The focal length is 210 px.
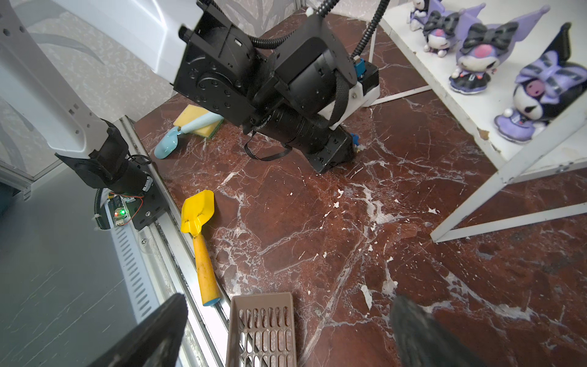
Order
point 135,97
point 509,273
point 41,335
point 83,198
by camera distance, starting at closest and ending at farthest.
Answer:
point 509,273 → point 41,335 → point 83,198 → point 135,97

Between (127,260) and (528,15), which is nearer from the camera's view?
(528,15)

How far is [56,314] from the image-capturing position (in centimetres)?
35.7

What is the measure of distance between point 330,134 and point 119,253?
17.08 inches

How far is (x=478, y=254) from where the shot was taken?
27.7 cm

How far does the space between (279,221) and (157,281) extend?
0.23 metres

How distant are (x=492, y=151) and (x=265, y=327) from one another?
31.4 cm

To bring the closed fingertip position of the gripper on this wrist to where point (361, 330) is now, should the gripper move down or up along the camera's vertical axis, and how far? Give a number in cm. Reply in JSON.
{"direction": "down", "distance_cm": 12.3}

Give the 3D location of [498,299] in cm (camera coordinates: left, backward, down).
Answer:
(-25.8, -25.0, 13.0)

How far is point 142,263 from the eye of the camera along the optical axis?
1.219 feet

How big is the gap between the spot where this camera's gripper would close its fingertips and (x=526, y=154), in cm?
19.1

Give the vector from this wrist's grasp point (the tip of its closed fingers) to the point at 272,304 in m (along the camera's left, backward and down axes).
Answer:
(0.017, -0.190, 0.104)

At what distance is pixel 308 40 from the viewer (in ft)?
0.58

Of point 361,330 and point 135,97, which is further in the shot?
point 135,97

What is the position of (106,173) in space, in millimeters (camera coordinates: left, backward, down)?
(305, -353, -18)

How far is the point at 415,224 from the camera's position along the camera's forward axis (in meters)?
0.31

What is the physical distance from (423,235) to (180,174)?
478 millimetres

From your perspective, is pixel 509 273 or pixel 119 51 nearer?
pixel 509 273

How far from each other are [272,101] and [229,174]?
24.3cm

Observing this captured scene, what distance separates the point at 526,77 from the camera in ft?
0.47

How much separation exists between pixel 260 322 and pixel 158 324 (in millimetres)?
247

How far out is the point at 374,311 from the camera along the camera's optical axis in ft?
0.89

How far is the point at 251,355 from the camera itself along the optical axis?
0.27 metres

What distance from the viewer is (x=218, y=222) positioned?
38.5cm

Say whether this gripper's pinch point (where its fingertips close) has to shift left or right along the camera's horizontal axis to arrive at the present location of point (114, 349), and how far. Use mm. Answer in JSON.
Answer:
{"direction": "left", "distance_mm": 53}

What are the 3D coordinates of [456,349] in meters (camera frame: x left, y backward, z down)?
(-0.051, -0.061, 0.046)

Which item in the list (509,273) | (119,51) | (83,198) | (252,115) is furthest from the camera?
(119,51)
